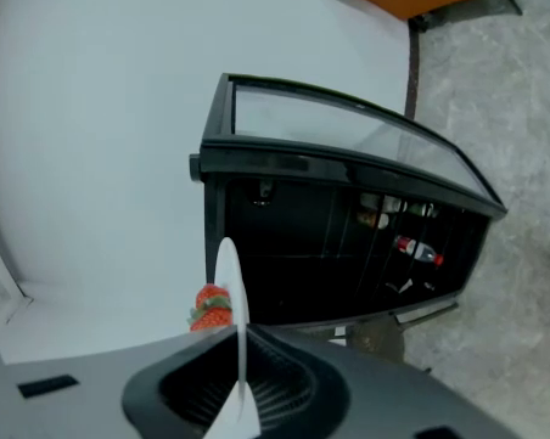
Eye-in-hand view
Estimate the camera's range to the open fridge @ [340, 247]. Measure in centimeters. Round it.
Somewhere near 70cm.
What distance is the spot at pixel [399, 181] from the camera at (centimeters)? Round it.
Around 27cm.
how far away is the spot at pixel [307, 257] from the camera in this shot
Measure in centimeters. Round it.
Estimated at 69cm.
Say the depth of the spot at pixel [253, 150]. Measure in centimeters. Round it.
Depth: 21cm.
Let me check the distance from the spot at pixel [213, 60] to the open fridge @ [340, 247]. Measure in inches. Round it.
I'd say 35in.
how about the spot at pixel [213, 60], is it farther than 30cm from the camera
Yes.
